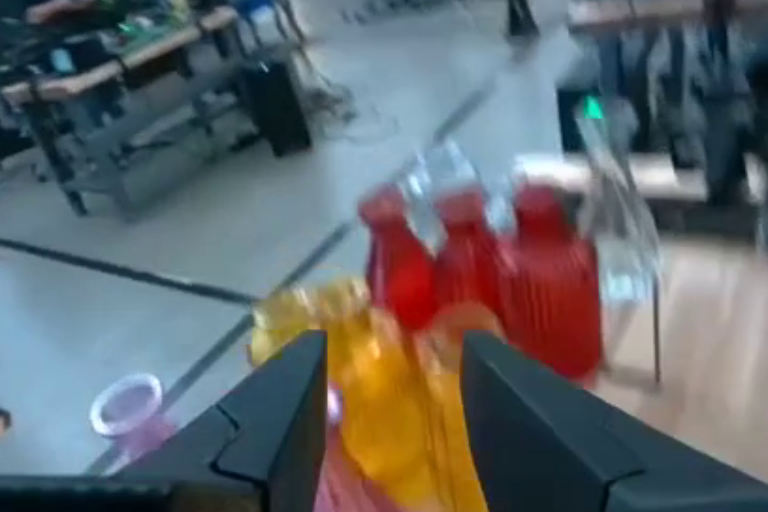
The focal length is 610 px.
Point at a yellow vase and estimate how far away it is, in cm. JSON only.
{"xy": [465, 499], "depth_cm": 30.3}
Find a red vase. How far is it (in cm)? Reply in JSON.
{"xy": [400, 258], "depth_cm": 43.6}
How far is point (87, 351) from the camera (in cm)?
257.5
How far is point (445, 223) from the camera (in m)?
0.39
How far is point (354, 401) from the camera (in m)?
0.31
